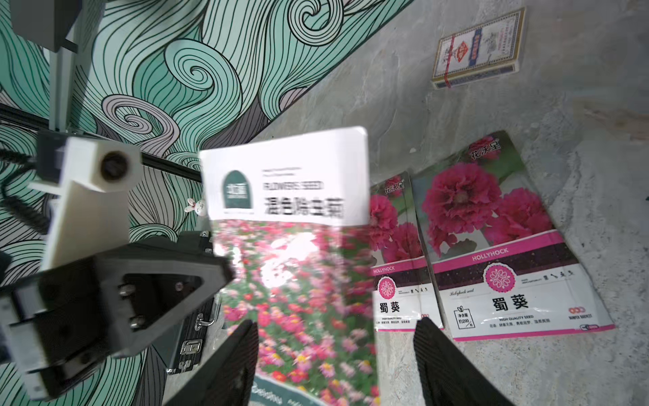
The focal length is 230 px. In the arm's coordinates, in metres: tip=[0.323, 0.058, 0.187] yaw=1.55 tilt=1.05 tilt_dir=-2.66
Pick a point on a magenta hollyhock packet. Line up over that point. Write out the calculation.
Magenta hollyhock packet: at (514, 284)
Going straight down, the gripper lands at: (451, 317)
Gap right in the image ≈ 0.056 m
Gap up in the image ≈ 0.027 m
Image right, in the arm's axes = (cos(yaw), sin(yaw)) = (cos(1.55), sin(1.55)) = (0.021, 1.000)
Image up, in the arm's axes = (-sin(yaw), cos(yaw)) = (-1.000, 0.021)
Move = gap right * image right + gap up * image up = 0.056 * (0.021, 1.000) + 0.027 * (-1.000, 0.021) = (-0.026, 0.057) m
New position = tip + move = (0.323, 0.058) + (-0.026, 0.057) = (0.297, 0.115) m
Distance to move = sqrt((-0.026)^2 + 0.057^2) = 0.063 m
Lined up to begin with (within 0.02 m)? 0.063 >= 0.02, so no
